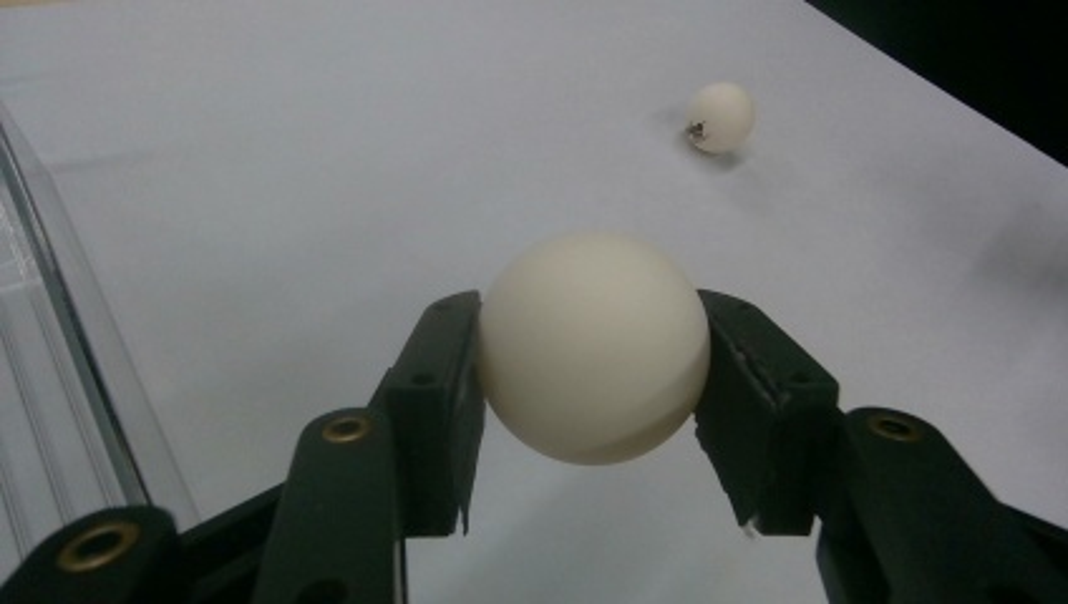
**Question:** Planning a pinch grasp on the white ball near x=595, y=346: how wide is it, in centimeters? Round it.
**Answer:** about 3cm

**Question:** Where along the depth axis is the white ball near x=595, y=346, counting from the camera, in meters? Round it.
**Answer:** about 0.07m

